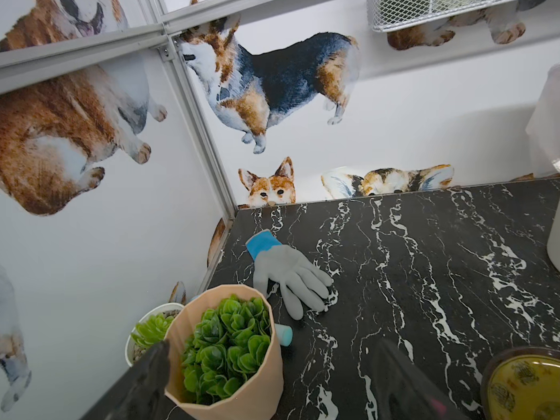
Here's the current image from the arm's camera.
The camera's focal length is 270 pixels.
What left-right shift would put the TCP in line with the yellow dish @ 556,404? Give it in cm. Right: 29.2 centimeters.
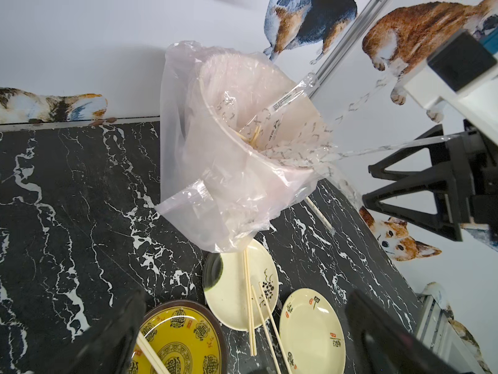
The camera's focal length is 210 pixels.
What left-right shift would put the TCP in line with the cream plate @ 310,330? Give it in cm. Right: 12.2 centimeters.
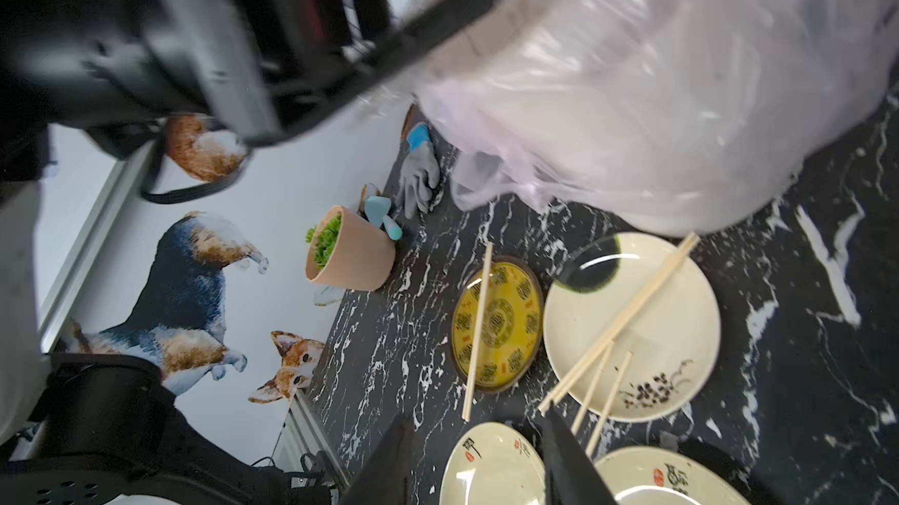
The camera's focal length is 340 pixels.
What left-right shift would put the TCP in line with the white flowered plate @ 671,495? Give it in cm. Right: 13.1 centimeters.
